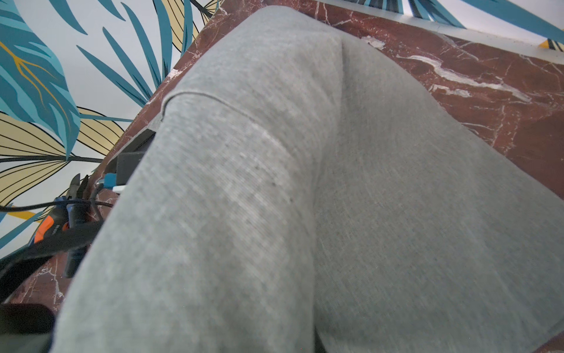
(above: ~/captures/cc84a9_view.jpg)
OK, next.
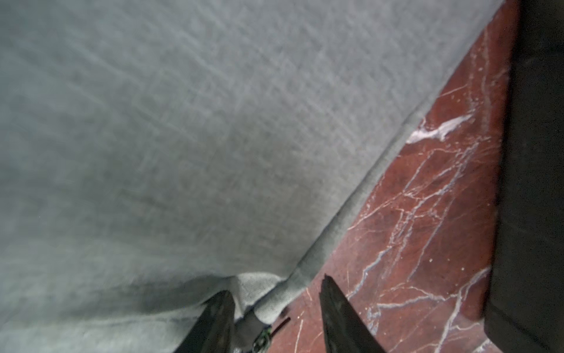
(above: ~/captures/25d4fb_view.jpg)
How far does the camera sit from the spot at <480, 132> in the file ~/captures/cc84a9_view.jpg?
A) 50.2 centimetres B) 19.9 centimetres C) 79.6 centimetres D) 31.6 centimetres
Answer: B) 19.9 centimetres
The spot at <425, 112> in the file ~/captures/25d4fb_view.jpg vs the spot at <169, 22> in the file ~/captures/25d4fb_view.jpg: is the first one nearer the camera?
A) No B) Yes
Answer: A) No
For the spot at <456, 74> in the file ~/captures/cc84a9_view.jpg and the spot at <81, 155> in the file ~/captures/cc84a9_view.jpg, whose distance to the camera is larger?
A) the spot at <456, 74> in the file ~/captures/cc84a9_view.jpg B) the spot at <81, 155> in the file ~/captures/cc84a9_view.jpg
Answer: B) the spot at <81, 155> in the file ~/captures/cc84a9_view.jpg
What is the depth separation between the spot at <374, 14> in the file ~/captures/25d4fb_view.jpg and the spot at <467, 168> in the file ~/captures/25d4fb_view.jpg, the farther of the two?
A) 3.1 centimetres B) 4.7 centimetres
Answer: B) 4.7 centimetres
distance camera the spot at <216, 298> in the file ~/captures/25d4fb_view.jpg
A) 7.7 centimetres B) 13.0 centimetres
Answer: A) 7.7 centimetres
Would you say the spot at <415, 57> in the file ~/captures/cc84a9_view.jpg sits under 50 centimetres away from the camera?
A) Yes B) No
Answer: A) Yes
